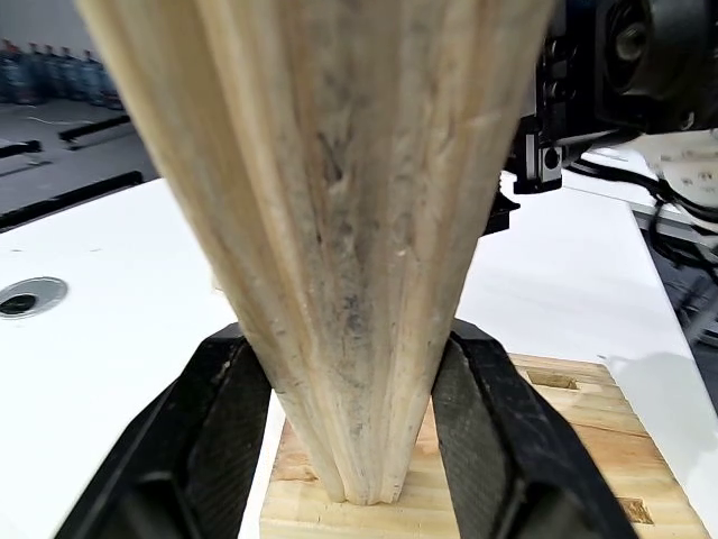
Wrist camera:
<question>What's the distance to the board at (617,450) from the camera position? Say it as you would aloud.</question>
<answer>Seventeen centimetres</answer>
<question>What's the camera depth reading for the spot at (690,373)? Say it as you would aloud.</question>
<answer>Thirty-two centimetres</answer>
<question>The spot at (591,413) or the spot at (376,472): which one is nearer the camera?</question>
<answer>The spot at (376,472)</answer>
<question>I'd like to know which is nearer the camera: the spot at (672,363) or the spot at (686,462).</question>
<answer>The spot at (686,462)</answer>
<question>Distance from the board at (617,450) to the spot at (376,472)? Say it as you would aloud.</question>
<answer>Fourteen centimetres</answer>
